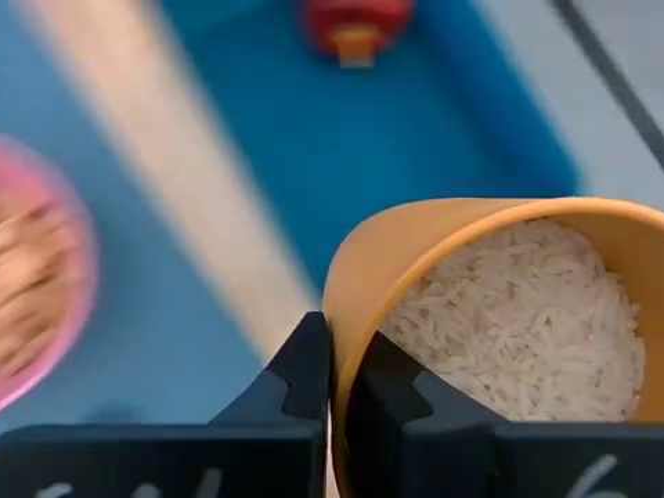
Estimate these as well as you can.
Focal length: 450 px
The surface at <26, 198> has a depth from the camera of 24.2 cm.
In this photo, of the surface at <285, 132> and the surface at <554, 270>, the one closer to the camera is the surface at <554, 270>.
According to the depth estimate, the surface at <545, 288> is 10.9 cm from the camera.
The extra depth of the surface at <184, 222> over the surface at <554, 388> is 19.9 cm.
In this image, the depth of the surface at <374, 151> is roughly 34.6 cm.
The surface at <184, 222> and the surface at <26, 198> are 9.8 cm apart.
